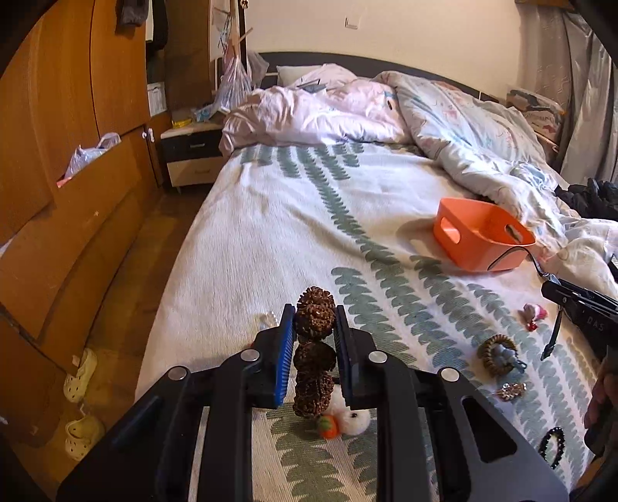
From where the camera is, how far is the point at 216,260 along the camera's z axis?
352mm

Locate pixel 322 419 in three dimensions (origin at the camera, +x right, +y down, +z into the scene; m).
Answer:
(0.010, 0.143, 0.167)

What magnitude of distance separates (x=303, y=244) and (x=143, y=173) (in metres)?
1.308

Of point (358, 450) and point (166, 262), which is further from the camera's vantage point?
point (166, 262)

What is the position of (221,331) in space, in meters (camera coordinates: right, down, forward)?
(-0.104, 0.093, 0.256)

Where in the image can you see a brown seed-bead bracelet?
(314, 359)

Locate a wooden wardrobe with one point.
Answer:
(58, 155)

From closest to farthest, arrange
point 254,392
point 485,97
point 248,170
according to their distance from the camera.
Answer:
1. point 254,392
2. point 248,170
3. point 485,97

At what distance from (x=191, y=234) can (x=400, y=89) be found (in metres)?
1.097

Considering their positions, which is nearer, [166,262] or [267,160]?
[267,160]

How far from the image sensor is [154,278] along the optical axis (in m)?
0.874

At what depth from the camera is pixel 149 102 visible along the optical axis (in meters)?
1.047

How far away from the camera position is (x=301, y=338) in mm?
113

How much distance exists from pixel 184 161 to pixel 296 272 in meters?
1.331

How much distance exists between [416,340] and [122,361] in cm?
89.7

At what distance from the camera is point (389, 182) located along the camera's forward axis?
58.0cm

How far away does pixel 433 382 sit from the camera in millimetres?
61

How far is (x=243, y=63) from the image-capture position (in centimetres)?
94.3

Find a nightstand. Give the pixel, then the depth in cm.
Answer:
(191,155), 123.0 cm

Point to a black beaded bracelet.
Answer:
(552, 448)

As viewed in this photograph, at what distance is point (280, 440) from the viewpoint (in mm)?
169
